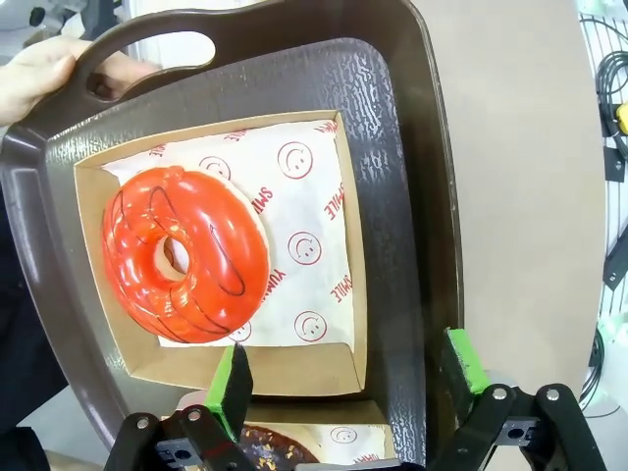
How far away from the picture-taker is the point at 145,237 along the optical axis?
0.143 m

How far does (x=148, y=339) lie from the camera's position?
188 millimetres

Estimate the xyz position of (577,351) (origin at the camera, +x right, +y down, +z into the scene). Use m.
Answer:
(0.399, 0.169, 0.412)

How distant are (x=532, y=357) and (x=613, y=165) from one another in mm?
367

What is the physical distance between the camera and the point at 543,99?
13.37 inches

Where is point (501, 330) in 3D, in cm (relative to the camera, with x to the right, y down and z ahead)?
(25.3, 12.1, 41.9)

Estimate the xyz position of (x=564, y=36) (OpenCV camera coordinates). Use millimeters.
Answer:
(315, -254, 311)

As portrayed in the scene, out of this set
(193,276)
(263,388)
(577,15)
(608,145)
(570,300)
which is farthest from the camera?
(608,145)

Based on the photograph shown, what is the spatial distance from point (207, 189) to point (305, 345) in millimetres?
91

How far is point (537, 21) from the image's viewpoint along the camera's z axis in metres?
0.313

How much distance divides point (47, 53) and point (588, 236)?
57.7 cm

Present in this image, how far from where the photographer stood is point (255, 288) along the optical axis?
14.2cm

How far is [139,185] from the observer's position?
0.138m

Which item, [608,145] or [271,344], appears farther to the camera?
[608,145]

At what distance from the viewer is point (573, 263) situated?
0.383 m

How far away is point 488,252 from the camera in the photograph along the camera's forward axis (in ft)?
1.301

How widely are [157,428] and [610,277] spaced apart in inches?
28.82

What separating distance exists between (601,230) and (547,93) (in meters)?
0.196

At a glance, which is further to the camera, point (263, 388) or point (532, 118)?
point (532, 118)

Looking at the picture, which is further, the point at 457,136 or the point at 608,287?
the point at 608,287

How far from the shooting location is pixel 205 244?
0.131m

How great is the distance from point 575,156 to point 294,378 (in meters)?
0.421

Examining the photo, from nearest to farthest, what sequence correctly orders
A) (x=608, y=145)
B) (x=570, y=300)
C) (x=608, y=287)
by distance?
(x=570, y=300), (x=608, y=145), (x=608, y=287)
